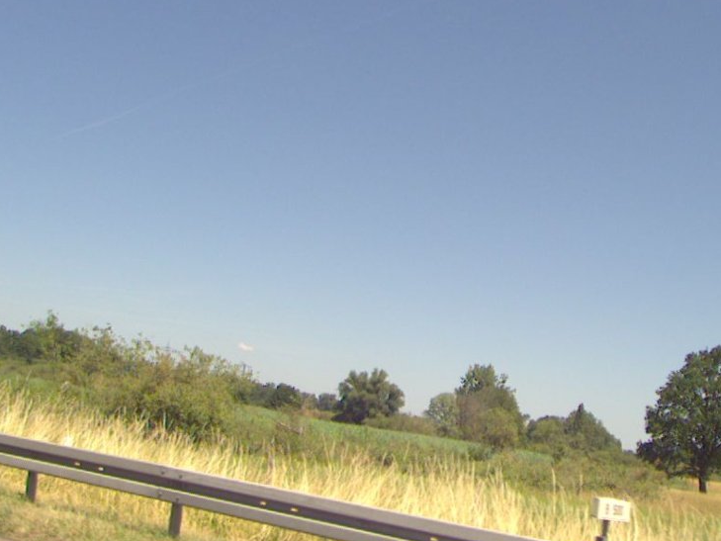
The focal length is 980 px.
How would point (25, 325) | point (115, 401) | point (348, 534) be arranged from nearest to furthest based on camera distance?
point (348, 534), point (115, 401), point (25, 325)

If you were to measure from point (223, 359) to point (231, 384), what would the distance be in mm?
1273

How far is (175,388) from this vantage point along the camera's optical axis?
132ft

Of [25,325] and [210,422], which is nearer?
[210,422]

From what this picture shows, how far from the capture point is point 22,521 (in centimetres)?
867

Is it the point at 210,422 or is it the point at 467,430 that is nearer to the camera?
the point at 210,422

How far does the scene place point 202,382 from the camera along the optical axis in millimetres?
42682

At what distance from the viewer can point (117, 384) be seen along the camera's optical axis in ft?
138

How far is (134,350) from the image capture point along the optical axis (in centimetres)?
4299

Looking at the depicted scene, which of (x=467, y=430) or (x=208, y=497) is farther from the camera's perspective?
(x=467, y=430)

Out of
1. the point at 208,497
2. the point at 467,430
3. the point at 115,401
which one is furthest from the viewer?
the point at 467,430

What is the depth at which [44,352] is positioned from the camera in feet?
196

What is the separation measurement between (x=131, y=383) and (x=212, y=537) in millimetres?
33882

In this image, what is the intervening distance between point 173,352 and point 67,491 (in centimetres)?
3317

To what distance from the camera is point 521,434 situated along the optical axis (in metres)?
71.3

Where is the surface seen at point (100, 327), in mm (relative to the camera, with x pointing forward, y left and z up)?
(62978, 16375, -3617)

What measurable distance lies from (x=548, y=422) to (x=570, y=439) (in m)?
3.44

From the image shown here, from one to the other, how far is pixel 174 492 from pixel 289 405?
5484 cm

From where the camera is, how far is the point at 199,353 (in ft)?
137

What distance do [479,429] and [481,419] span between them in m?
1.32

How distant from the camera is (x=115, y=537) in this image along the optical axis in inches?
328

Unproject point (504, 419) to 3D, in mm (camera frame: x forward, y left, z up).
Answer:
(70483, -10690, -10570)

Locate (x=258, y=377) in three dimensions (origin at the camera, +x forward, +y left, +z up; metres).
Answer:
(46.25, 4.77, -4.93)
